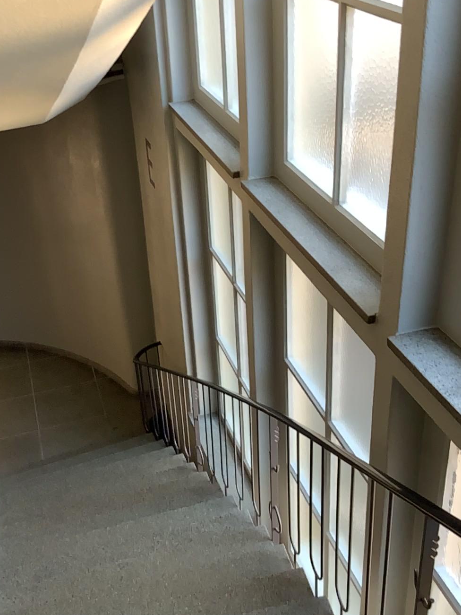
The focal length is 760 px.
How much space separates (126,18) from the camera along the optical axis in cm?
396

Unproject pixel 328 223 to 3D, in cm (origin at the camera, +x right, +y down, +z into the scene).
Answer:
(44, -38, 343)

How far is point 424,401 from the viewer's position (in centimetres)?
259

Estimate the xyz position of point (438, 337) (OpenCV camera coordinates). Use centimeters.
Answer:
(74, 11, 270)

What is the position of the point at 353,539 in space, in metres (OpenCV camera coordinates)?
(0.50, 0.94, 3.07)

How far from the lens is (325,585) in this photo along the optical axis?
11.1 ft

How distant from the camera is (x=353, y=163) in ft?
10.3

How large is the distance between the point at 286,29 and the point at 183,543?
2.86m

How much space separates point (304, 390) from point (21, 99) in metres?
2.57

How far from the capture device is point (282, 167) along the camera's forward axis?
3955 millimetres

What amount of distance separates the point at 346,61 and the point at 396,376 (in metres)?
1.28

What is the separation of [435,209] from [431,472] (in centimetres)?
103

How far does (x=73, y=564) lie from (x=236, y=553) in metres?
0.94

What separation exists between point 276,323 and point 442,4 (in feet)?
8.57

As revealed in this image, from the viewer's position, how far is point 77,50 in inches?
163

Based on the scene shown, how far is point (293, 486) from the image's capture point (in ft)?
13.0

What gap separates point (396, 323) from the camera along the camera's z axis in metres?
2.69

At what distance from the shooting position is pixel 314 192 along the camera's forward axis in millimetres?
3617
